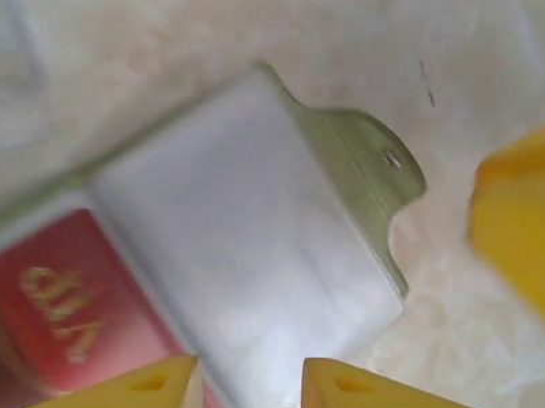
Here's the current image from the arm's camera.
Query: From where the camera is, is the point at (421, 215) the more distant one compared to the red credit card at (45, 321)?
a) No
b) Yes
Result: b
